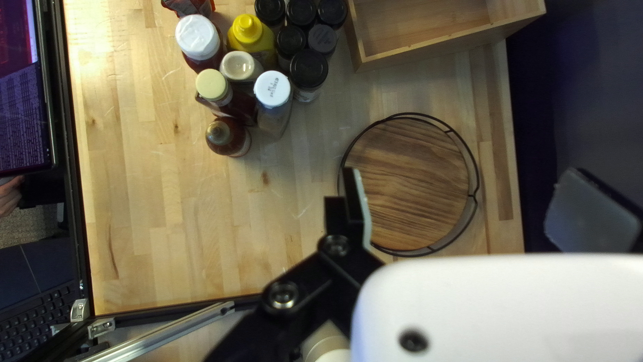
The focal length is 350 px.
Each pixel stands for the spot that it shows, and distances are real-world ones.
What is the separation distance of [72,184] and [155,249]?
0.17 metres

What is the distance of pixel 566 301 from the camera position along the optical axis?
2.74 inches

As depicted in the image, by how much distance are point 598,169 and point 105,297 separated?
92.0 cm

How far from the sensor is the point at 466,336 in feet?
0.21

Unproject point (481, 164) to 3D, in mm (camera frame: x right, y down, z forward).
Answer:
(305, -22, 646)

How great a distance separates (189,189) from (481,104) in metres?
0.54

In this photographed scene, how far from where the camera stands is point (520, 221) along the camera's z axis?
65.3 centimetres

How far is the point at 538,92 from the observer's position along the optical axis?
2.583 feet

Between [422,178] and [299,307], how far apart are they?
1.811 feet

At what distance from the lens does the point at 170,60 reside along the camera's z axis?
0.60 meters

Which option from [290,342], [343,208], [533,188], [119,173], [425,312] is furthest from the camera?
[533,188]

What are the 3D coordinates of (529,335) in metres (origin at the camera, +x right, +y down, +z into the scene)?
(0.039, 0.029, 0.064)

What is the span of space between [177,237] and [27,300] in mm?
447

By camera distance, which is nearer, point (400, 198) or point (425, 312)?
point (425, 312)

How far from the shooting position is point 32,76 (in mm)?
576

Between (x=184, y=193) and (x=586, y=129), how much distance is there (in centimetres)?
76.4

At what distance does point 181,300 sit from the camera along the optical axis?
604 millimetres

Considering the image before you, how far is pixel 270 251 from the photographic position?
61.6 centimetres

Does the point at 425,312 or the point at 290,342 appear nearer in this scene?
the point at 425,312

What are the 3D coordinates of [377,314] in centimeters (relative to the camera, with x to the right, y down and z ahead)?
(1.2, 2.7, 7.0)

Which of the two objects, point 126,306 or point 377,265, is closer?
point 377,265

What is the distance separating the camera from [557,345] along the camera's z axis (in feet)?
0.20

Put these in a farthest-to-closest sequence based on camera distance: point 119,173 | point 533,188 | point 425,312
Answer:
1. point 533,188
2. point 119,173
3. point 425,312
